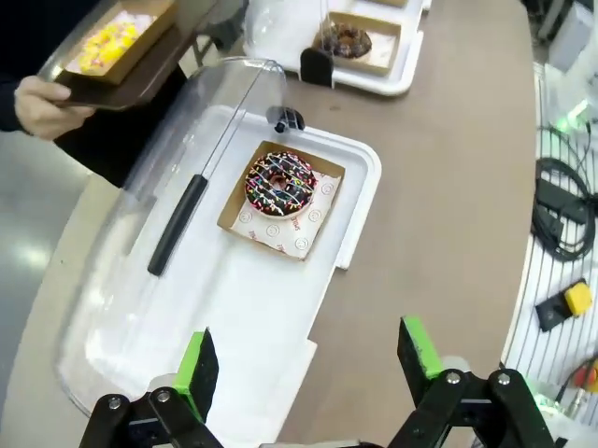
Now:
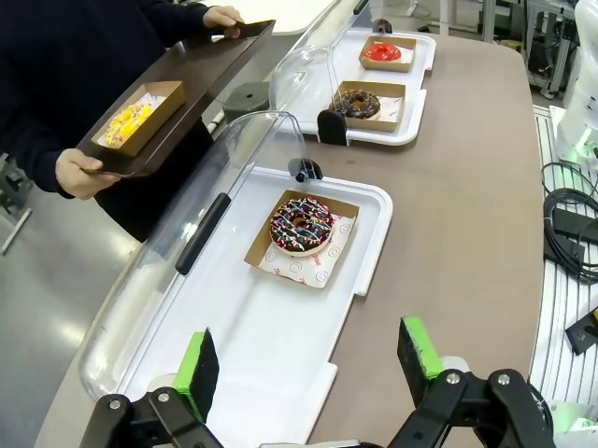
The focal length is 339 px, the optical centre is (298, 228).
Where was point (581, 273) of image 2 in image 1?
[557, 251]
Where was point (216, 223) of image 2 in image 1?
[191, 211]
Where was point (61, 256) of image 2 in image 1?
[17, 183]
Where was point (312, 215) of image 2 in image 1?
[293, 174]
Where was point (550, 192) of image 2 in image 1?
[537, 160]
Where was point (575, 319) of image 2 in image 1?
[545, 296]
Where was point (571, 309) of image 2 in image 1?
[543, 285]
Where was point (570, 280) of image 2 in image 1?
[546, 255]
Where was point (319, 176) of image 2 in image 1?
[301, 127]
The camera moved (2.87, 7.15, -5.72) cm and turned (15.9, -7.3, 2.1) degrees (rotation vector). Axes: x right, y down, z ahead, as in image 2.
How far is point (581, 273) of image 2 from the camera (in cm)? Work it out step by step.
Match in image 1: (557, 251)
Lens distortion: too large to triangulate
Depth ≈ 50.1 cm
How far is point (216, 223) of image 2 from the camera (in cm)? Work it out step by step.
Match in image 1: (191, 211)
Lens distortion: small
With the camera's turn undone = (191, 211) rotated by (-15.9, 7.3, -2.1) degrees = (236, 309)
Shift in y = 309 − 223 = 86 px
Pixels from centre = 309 − 228 = 81 px
Depth = (focal length × move down − pixels from centre × move ahead) / shift = (339 × 7.15 − 81 × (-5.72)) / 86 = (2423.85 − (-463.32)) / 86 = 2887.17 / 86 = 33.6 cm
